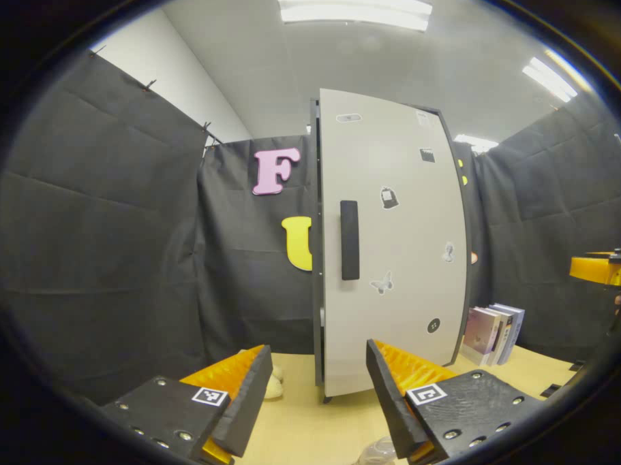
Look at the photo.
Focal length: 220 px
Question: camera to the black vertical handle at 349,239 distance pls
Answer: 457 millimetres

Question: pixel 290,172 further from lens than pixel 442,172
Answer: Yep

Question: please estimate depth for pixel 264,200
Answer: 1251 millimetres

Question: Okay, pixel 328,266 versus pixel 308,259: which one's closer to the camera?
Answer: Pixel 328,266

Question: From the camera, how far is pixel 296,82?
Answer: 2109 millimetres

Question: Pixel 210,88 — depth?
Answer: 1921 millimetres

